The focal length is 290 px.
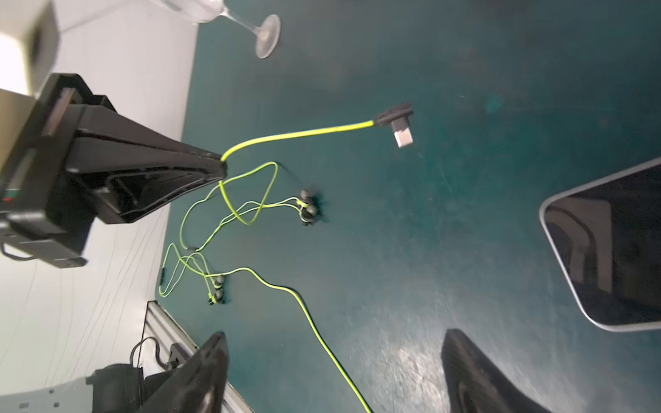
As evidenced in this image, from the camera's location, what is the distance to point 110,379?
17.02 inches

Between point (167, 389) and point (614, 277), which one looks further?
point (614, 277)

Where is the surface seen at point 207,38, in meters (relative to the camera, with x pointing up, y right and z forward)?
(0.408, -0.318, 0.714)

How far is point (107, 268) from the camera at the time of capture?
0.652 meters

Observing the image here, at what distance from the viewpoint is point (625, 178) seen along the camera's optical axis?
0.162 meters

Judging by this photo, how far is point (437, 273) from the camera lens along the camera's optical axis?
0.758ft

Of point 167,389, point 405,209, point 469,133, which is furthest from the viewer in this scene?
point 405,209

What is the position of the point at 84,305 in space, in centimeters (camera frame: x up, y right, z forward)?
(-19.8, -53.3, 63.3)

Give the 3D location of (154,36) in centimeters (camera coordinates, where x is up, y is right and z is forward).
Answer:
(40.4, -44.7, 70.0)

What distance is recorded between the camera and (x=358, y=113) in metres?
0.313

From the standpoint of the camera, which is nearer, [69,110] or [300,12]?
[69,110]

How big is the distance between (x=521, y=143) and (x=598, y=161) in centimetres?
4.3

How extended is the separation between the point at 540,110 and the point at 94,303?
845 millimetres

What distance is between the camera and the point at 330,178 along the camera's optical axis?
33.1cm

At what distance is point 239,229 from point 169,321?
30.1 cm

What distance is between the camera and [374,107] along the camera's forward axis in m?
0.299

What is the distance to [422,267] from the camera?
241mm

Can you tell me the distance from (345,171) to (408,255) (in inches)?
4.41

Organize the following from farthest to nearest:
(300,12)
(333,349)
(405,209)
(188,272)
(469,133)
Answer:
(188,272)
(300,12)
(333,349)
(405,209)
(469,133)

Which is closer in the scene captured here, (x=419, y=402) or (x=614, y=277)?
(x=614, y=277)

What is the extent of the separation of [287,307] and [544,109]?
0.308 meters

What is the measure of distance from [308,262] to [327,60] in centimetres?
24.3

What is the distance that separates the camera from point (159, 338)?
2.003 ft
